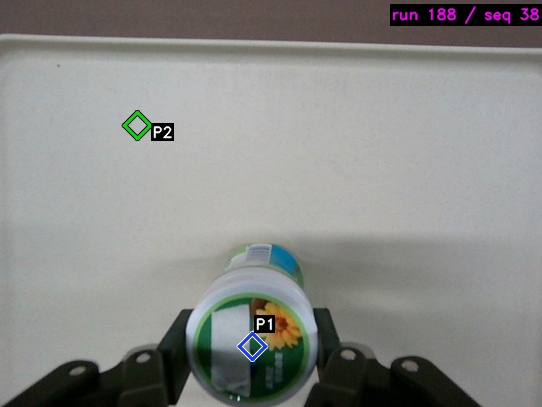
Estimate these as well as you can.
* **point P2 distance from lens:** 21.6 cm
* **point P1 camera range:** 12.9 cm
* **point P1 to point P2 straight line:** 15.8 cm
